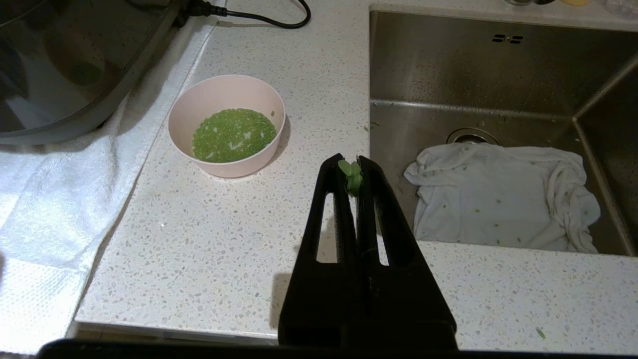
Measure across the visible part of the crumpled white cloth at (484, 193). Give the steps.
True span: about 30.1 cm
Edge pixels: (417, 188), (597, 202)
Span in pixels = sqrt((597 - 417)^2 + (202 - 188)^2) = 181 px
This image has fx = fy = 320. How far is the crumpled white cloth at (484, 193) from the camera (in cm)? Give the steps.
Distance = focal length * true span / span in pixels = 320 * 30.1 / 181 = 53.2 cm
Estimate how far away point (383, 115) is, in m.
0.642
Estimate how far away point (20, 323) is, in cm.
26.8
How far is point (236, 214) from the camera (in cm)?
31.9
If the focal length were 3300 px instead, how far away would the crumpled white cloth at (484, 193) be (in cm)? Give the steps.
Distance = focal length * true span / span in pixels = 3300 * 30.1 / 181 = 548.8 cm
